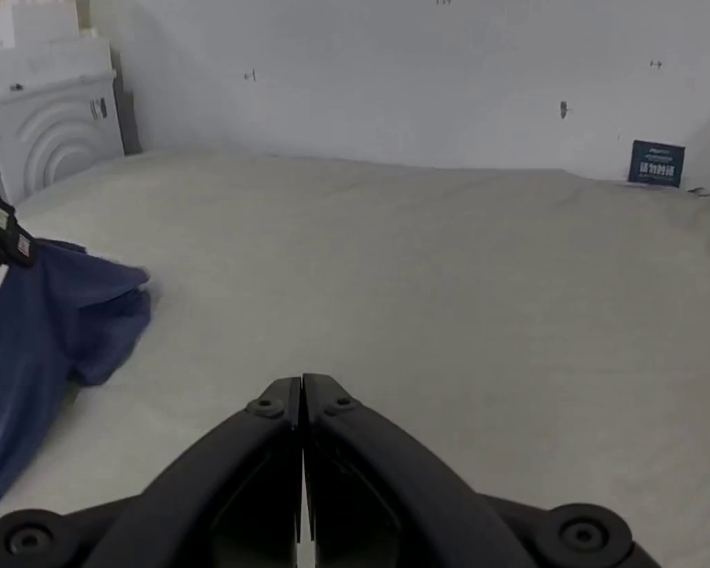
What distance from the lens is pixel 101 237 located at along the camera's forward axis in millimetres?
652

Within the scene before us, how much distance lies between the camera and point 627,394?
34.4cm

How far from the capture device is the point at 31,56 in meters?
0.837

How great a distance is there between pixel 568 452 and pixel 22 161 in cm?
149.4

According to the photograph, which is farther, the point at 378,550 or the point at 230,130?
the point at 230,130

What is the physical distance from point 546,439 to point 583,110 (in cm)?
92.6

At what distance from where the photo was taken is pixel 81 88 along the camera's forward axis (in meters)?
1.044

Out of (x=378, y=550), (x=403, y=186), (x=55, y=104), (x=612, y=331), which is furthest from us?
(x=55, y=104)

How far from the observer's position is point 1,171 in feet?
2.770

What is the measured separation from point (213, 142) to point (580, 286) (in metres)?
1.286

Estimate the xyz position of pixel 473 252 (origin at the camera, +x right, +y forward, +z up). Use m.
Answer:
(0.188, 0.599, 0.045)

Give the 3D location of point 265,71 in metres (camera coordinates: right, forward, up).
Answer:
(-0.282, 1.105, 0.682)

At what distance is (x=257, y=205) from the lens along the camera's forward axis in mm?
787

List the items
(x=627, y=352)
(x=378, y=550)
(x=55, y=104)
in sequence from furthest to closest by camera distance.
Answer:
1. (x=55, y=104)
2. (x=627, y=352)
3. (x=378, y=550)

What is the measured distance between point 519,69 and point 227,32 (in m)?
0.942

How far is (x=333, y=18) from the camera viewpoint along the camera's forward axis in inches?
37.46

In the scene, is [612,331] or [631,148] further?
[631,148]

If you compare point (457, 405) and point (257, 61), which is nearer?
point (457, 405)

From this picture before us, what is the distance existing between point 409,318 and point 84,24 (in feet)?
6.297

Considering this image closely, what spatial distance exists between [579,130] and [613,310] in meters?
0.690

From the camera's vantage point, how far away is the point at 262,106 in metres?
1.179

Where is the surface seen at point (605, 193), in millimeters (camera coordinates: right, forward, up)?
(608, 807, 187)

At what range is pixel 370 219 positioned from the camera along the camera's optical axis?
71.6 cm
